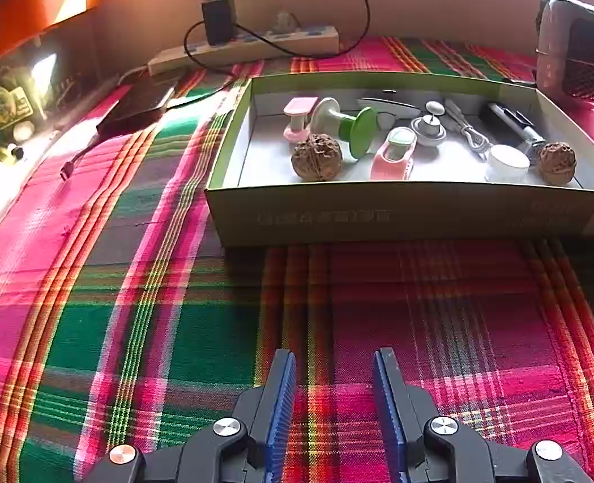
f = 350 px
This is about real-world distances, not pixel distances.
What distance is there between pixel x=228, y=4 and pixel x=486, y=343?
around 18.3 inches
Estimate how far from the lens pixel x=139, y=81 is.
around 15.4 inches
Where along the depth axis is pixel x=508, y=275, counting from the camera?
around 5.7 inches
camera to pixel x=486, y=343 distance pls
around 4.8 inches
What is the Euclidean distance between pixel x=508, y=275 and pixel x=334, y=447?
around 4.4 inches
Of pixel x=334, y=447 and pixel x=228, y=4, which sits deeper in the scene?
pixel x=228, y=4
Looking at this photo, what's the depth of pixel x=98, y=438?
around 4.3 inches
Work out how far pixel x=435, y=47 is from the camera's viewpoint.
around 17.1 inches
